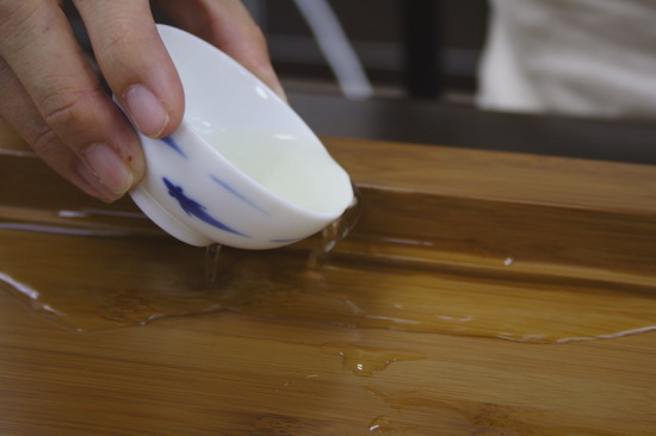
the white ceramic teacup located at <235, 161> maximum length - 62 mm
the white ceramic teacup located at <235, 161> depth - 289 mm
